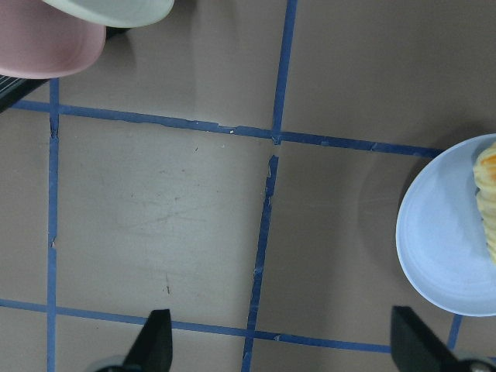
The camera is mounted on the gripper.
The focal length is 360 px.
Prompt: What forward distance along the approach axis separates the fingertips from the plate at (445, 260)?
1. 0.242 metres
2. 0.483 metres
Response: 1. 0.242 metres

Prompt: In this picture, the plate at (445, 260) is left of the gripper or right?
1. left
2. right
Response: 2. right

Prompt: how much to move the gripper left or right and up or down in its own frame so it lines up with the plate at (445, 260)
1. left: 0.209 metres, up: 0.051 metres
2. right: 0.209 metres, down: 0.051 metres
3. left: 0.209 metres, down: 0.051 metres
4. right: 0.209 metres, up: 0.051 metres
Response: 2. right: 0.209 metres, down: 0.051 metres

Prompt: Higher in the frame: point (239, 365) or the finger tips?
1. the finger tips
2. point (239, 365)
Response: 1. the finger tips

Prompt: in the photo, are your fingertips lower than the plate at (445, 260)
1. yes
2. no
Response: 1. yes

